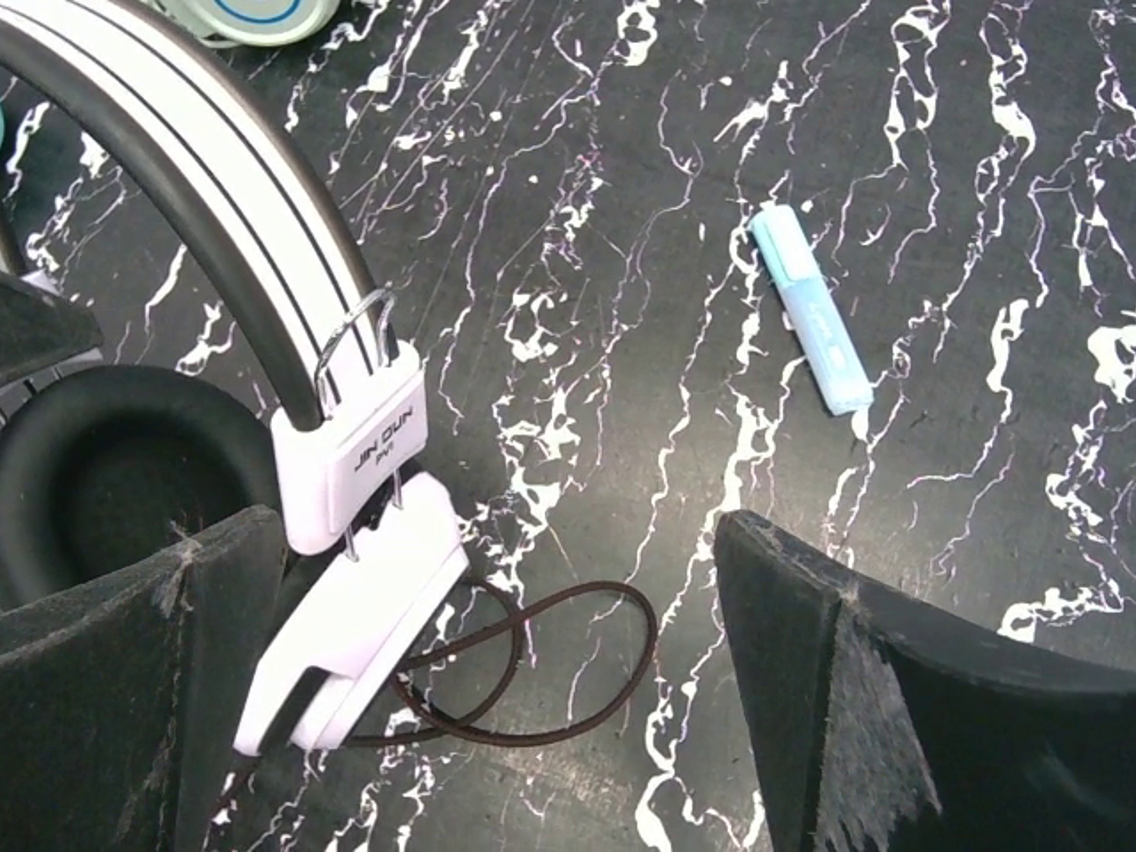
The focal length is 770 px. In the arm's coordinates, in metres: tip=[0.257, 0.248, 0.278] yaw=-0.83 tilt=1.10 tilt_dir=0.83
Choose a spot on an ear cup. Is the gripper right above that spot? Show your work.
Ear cup: pixel (128, 460)
Spot straight below the gripper: (594, 575)
Offset right in the image ≈ -0.137 m
Offset up in the image ≈ 0.031 m
Image right, in the arm's axes = (cos(yaw), sin(yaw)) = (cos(-0.83), sin(-0.83)) = (0.675, -0.738)
Image up, in the arm's axes = (-sin(yaw), cos(yaw)) = (0.738, 0.675)
Move = offset right × image right + offset up × image up = -0.137 × (0.675, -0.738) + 0.031 × (0.738, 0.675) = (-0.070, 0.122) m
Target = tip + move = (0.257, 0.248) + (-0.070, 0.122) = (0.187, 0.370) m
Distance to move = √((-0.070)² + 0.122²) = 0.141 m
Lined up (within 0.02 m)? 0.141 ≥ 0.02, so no
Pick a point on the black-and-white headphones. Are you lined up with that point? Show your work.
Black-and-white headphones: pixel (103, 54)
Spot straight below the gripper: (594, 575)
Offset right in the image ≈ -0.070 m
Offset up in the image ≈ 0.087 m
Image right, in the arm's axes = (cos(yaw), sin(yaw)) = (cos(-0.83), sin(-0.83)) = (0.675, -0.738)
Image up, in the arm's axes = (-sin(yaw), cos(yaw)) = (0.738, 0.675)
Move = offset right × image right + offset up × image up = -0.070 × (0.675, -0.738) + 0.087 × (0.738, 0.675) = (0.017, 0.110) m
Target = tip + move = (0.257, 0.248) + (0.017, 0.110) = (0.274, 0.358) m
Distance to move = √(0.017² + 0.110²) = 0.111 m
Lined up (within 0.02 m)? 0.111 ≥ 0.02, so no
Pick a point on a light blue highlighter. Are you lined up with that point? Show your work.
Light blue highlighter: pixel (776, 231)
Spot straight below the gripper: (594, 575)
Offset right in the image ≈ 0.103 m
Offset up in the image ≈ 0.178 m
Image right, in the arm's axes = (cos(yaw), sin(yaw)) = (cos(-0.83), sin(-0.83)) = (0.675, -0.738)
Image up, in the arm's axes = (-sin(yaw), cos(yaw)) = (0.738, 0.675)
Move = offset right × image right + offset up × image up = 0.103 × (0.675, -0.738) + 0.178 × (0.738, 0.675) = (0.201, 0.044) m
Target = tip + move = (0.257, 0.248) + (0.201, 0.044) = (0.458, 0.292) m
Distance to move = √(0.201² + 0.044²) = 0.206 m
Lined up (within 0.02 m)? 0.206 ≥ 0.02, so no
